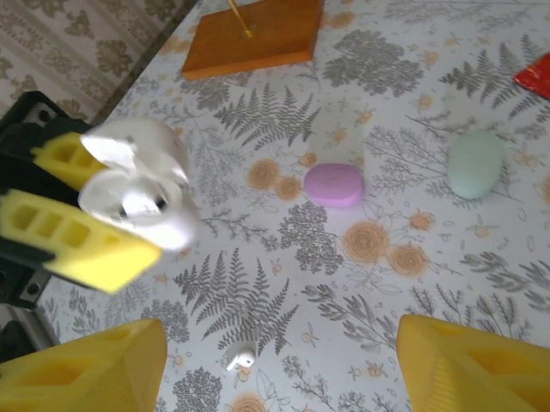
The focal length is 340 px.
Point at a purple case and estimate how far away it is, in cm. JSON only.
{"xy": [334, 184], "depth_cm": 32.7}
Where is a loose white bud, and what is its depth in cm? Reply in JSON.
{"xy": [242, 357], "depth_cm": 31.8}
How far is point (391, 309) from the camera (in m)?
0.289
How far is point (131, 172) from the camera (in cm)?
13.0
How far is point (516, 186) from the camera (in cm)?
28.6
